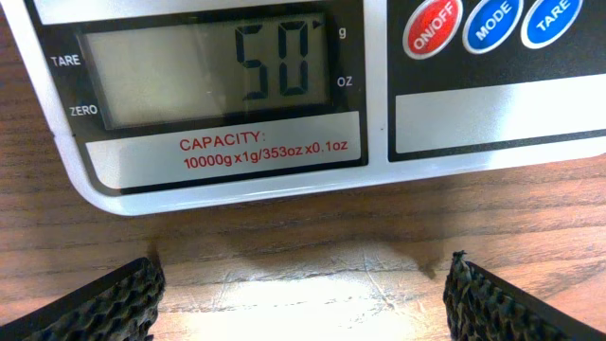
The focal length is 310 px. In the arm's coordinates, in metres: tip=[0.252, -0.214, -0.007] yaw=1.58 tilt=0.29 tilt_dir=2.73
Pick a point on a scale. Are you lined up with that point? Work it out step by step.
Scale: pixel (222, 102)
Going straight down, the gripper lands at: (299, 267)
Error right in the image ≈ -0.021 m
Error up in the image ≈ 0.052 m
Image right, in the arm's axes = (cos(yaw), sin(yaw)) = (cos(1.58), sin(1.58)) = (-0.009, 1.000)
Image up, in the arm's axes = (-sin(yaw), cos(yaw)) = (-1.000, -0.009)
Move = error right × image right + error up × image up = -0.021 × (-0.009, 1.000) + 0.052 × (-1.000, -0.009) = (-0.052, -0.021) m
New position = tip + move = (0.252, -0.214) + (-0.052, -0.021) = (0.200, -0.235) m
Length of the move = √((-0.052)² + (-0.021)²) = 0.056 m
Lined up (within 0.02 m)? 0.056 ≥ 0.02, so no
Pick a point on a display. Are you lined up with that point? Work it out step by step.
Display: pixel (182, 72)
Going straight down, the gripper lands at: (299, 267)
Error right in the image ≈ -0.028 m
Error up in the image ≈ 0.059 m
Image right, in the arm's axes = (cos(yaw), sin(yaw)) = (cos(1.58), sin(1.58)) = (-0.009, 1.000)
Image up, in the arm's axes = (-sin(yaw), cos(yaw)) = (-1.000, -0.009)
Move = error right × image right + error up × image up = -0.028 × (-0.009, 1.000) + 0.059 × (-1.000, -0.009) = (-0.059, -0.029) m
New position = tip + move = (0.252, -0.214) + (-0.059, -0.029) = (0.193, -0.243) m
Length of the move = √((-0.059)² + (-0.029)²) = 0.066 m
Lined up (within 0.02 m)? 0.066 ≥ 0.02, so no
